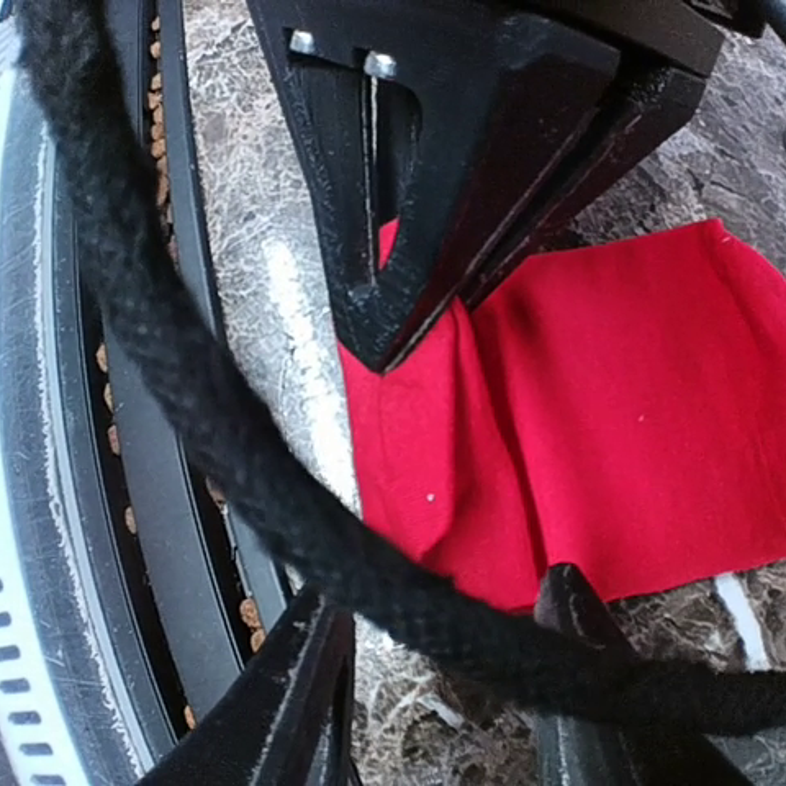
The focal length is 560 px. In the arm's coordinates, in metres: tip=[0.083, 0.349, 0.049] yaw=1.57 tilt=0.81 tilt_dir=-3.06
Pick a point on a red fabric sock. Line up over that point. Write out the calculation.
Red fabric sock: at (624, 421)
Going straight down, the gripper lands at: (459, 573)
Gap right in the picture ≈ 0.036 m
Gap up in the picture ≈ 0.031 m
Picture right, in the arm's axes = (cos(yaw), sin(yaw)) = (cos(1.57), sin(1.57)) = (0.001, 1.000)
Picture up, in the arm's axes = (-sin(yaw), cos(yaw)) = (-1.000, 0.001)
Move = gap right × picture right + gap up × picture up = 0.036 × (0.001, 1.000) + 0.031 × (-1.000, 0.001) = (-0.031, 0.036) m
Goal = tip + move = (0.083, 0.349) + (-0.031, 0.036) = (0.052, 0.385) m
Length of the move = √((-0.031)² + 0.036²) = 0.048 m
Lined up to begin with (within 0.02 m)? 0.048 ≥ 0.02, so no
